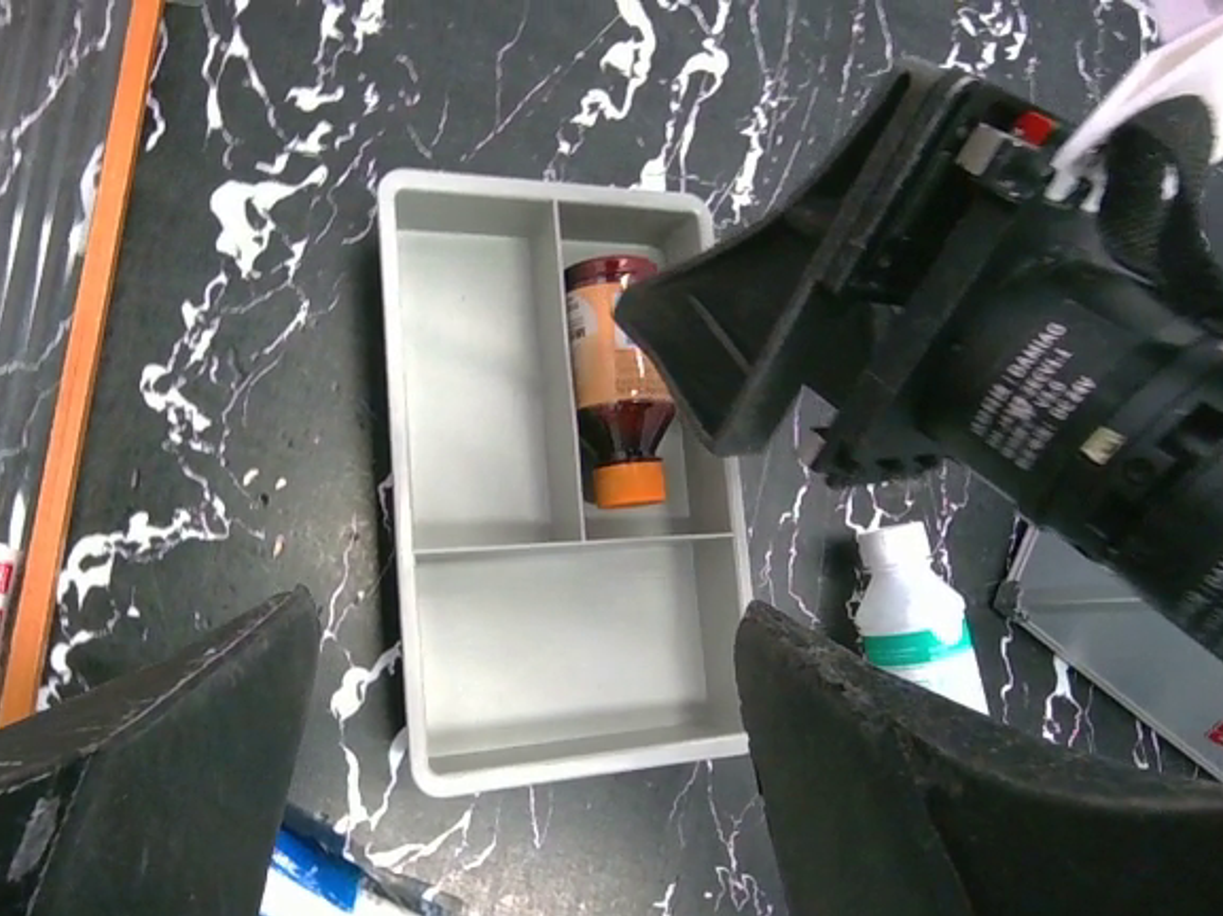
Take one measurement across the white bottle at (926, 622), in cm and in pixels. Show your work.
True size ≈ 4.2 cm
Endpoints: (863, 637), (962, 614)
Apparent size = √((962 − 863)² + (637 − 614)²) = 102 px
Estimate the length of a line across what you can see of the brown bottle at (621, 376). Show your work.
True size ≈ 9.8 cm
Endpoints: (611, 257), (633, 504)
Apparent size = √((633 − 611)² + (504 − 257)²) = 248 px
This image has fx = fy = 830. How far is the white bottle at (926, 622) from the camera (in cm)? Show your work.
Depth = focal length × true size ÷ apparent size = 830 × 4.2 ÷ 102 = 34.2 cm
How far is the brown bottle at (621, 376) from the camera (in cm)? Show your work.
Depth = focal length × true size ÷ apparent size = 830 × 9.8 ÷ 248 = 32.8 cm
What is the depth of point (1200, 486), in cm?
15.9
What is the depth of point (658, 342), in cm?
25.5
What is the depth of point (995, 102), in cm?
17.4
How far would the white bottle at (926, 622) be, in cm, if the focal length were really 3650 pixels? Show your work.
Depth = focal length × true size ÷ apparent size = 3650 × 4.2 ÷ 102 = 150.3 cm
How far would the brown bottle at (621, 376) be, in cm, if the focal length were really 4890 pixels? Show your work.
Depth = focal length × true size ÷ apparent size = 4890 × 9.8 ÷ 248 = 193.2 cm
